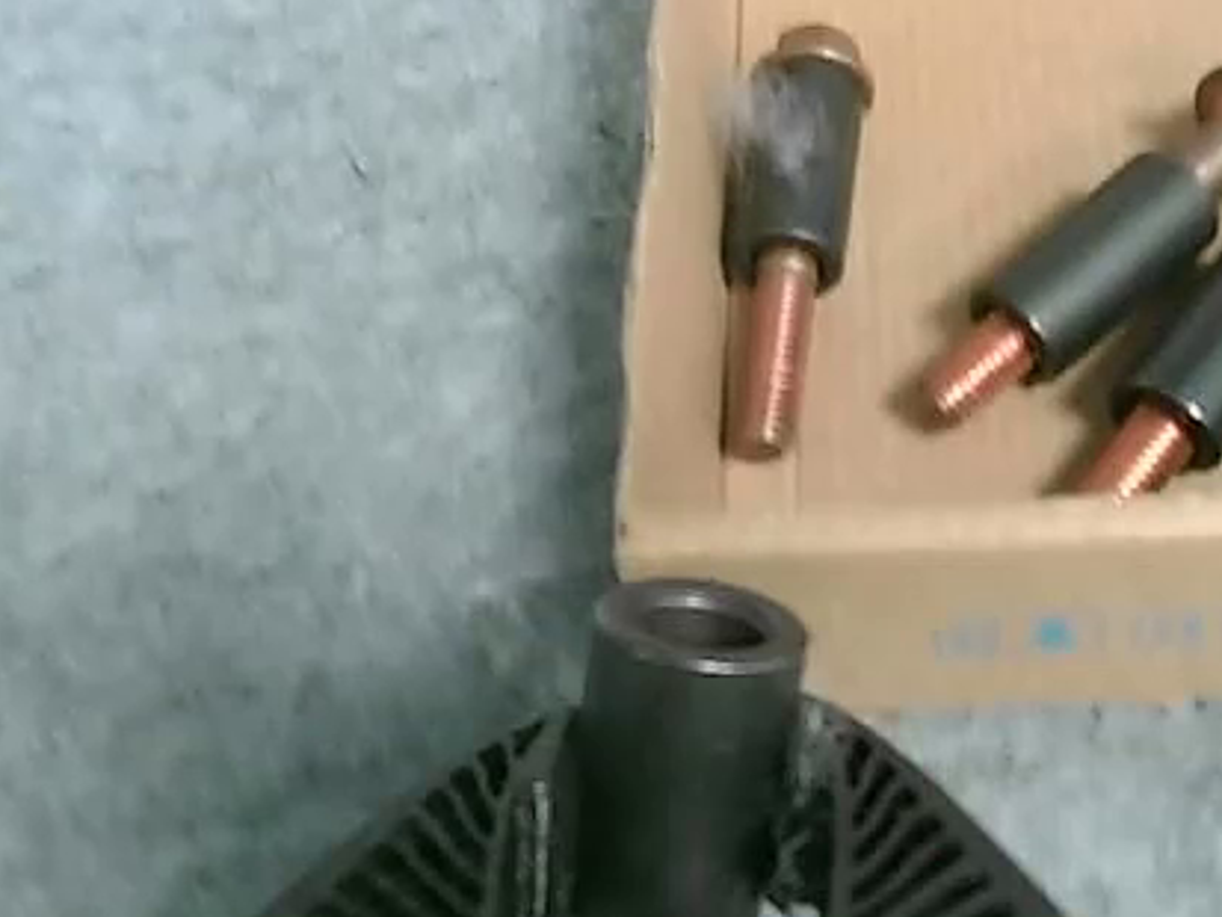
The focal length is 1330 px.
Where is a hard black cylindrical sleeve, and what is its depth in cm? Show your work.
Pixel: (667, 859)
Edge pixels: (553, 774), (786, 830)
Span in pixels = sqrt((786 - 553)^2 + (830 - 774)^2) = 240 px
Real span ≈ 2.2 cm
Depth = focal length * real span / span in pixels = 1330 * 2.2 / 240 = 12.2 cm
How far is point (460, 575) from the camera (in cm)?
19.5
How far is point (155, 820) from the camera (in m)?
0.184
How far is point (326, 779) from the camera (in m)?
0.183
